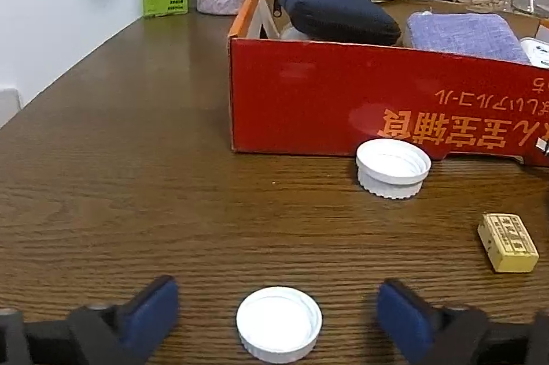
**If the yellow block at (503, 235) slid into the dark pouch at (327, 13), which way would the dark pouch get knocked from the camera's view, left or right?
Options: right | left**
left

**If you cropped rows off the top of the photo one at a time, which of the yellow block at (503, 235) or the white ribbed bottle cap at (278, 321) would disappear first?
Options: the white ribbed bottle cap | the yellow block**
the yellow block

**With the least rotation, the arm should get the purple cloth at (487, 37) off the edge of the image. Should the camera yaw right or left?
Options: left | right**
left

**To push the dark pouch closer to the yellow block at (503, 235), which way in the camera image should the gripper shove it, left or right?
Options: right | left**
right

**Which statement about distance from the camera is false: the dark pouch is nearer or the white ribbed bottle cap at (278, 321) is nearer?
Options: the dark pouch is nearer | the white ribbed bottle cap is nearer**
the dark pouch is nearer

